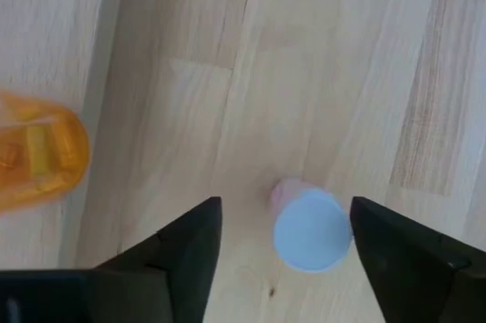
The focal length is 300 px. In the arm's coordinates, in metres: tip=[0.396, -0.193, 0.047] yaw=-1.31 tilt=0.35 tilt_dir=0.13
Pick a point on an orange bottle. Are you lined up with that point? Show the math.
Orange bottle: pixel (18, 164)
Where the gripper would land: (285, 213)
Gap right in the image: about -0.086 m
Gap up in the image: about 0.019 m
Image right, in the arm's axes = (cos(yaw), sin(yaw)) = (cos(-1.31), sin(-1.31)) = (0.258, -0.966)
Image up, in the arm's axes = (-sin(yaw), cos(yaw)) = (0.966, 0.258)
Move = gap right * image right + gap up * image up = -0.086 * (0.258, -0.966) + 0.019 * (0.966, 0.258) = (-0.004, 0.088) m
Goal = tip + move = (0.396, -0.193) + (-0.004, 0.088) = (0.392, -0.105) m
Length of the move = sqrt((-0.004)^2 + 0.088^2) = 0.088 m
Lined up (within 0.02 m)? 0.088 >= 0.02, so no
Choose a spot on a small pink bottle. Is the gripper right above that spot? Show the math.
Small pink bottle: pixel (310, 229)
Where the gripper would land: (285, 213)
Gap right in the image: about 0.006 m
Gap up in the image: about -0.004 m
Image right, in the arm's axes = (cos(yaw), sin(yaw)) = (cos(-1.31), sin(-1.31)) = (0.258, -0.966)
Image up, in the arm's axes = (-sin(yaw), cos(yaw)) = (0.966, 0.258)
Move = gap right * image right + gap up * image up = 0.006 * (0.258, -0.966) + (-0.004) * (0.966, 0.258) = (-0.002, -0.007) m
Goal = tip + move = (0.396, -0.193) + (-0.002, -0.007) = (0.394, -0.200) m
Length of the move = sqrt((-0.002)^2 + (-0.007)^2) = 0.007 m
Lined up (within 0.02 m)? 0.007 < 0.02, so yes
